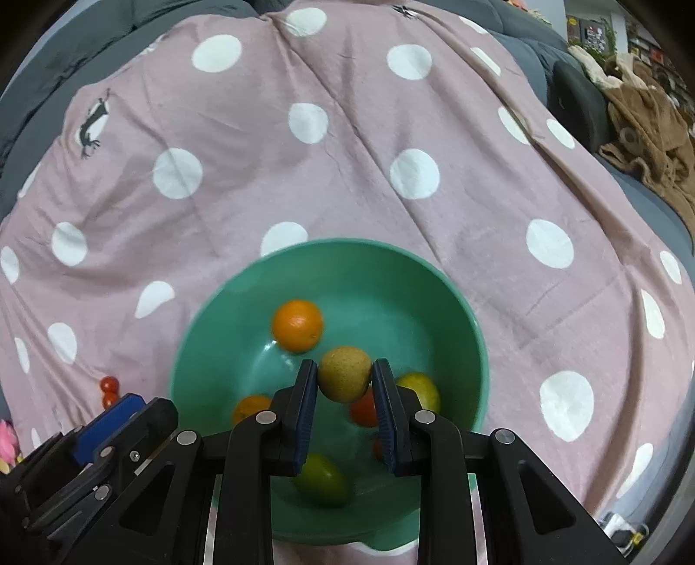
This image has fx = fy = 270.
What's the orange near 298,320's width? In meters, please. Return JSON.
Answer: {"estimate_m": 0.043}
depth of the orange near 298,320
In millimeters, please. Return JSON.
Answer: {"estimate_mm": 217}
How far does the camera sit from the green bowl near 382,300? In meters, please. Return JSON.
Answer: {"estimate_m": 0.232}
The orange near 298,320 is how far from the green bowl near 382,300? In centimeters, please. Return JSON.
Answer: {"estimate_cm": 7.4}
